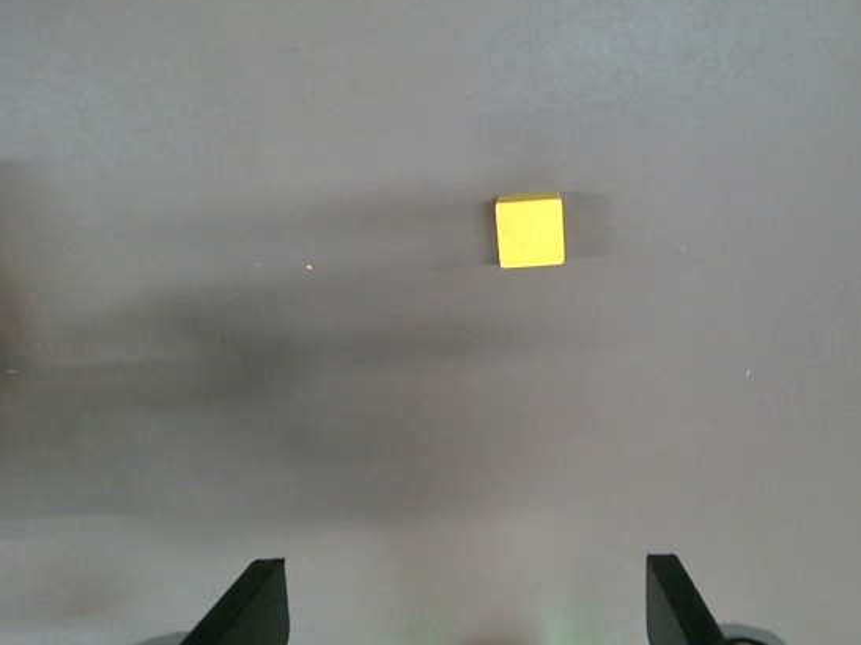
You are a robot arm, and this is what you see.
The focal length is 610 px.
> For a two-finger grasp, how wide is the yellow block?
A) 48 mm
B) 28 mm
A)
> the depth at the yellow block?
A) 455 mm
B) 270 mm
A)
